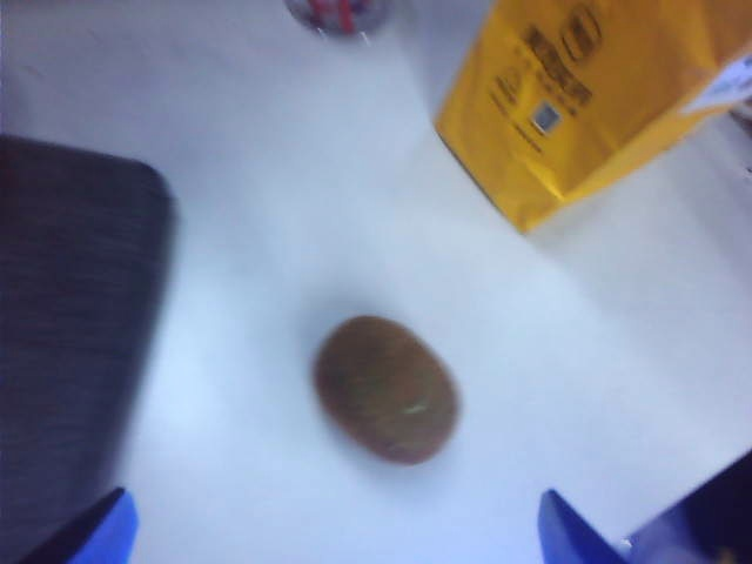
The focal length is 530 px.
Prompt: Do we move right or left to line up with the yellow paper bag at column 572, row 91?
Response: right

Prompt: depth of the yellow paper bag
I need it in m.
Response: about 0.240 m

